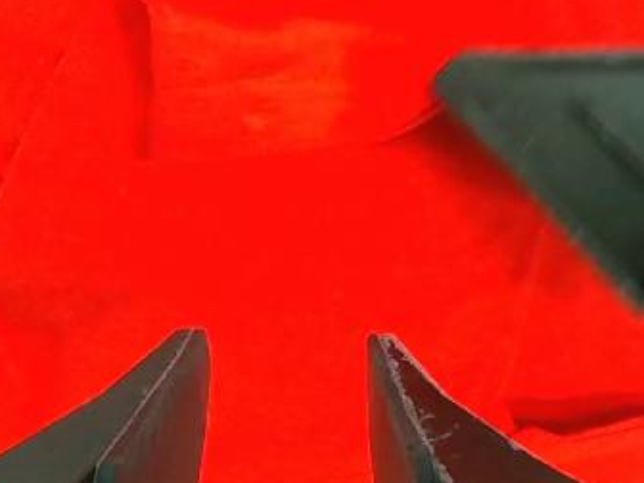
[request] What's the camera depth reading for the point at 549,271, in inches?
[reply] 10.7 in
[request] Please report the distance between the lens and the point at 372,16. Answer in inches.
[reply] 9.0 in
[request] Which would the camera see as farther away: the point at 443,121 or the point at 621,121?
[reply] The point at 443,121
